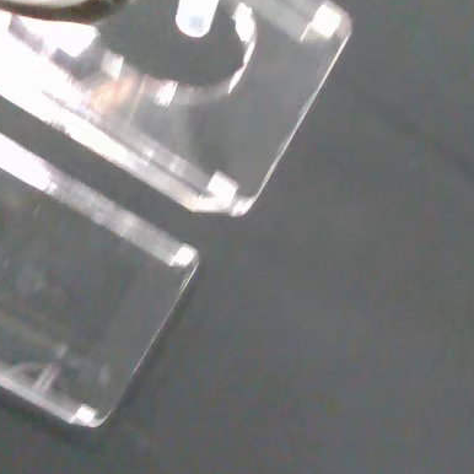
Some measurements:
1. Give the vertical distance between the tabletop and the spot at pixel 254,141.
19.0 cm
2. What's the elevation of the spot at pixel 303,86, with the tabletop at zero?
19.2 cm
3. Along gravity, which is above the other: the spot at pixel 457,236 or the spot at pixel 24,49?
The spot at pixel 24,49
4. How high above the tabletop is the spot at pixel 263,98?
19.0 cm
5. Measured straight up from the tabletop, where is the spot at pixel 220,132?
18.8 cm
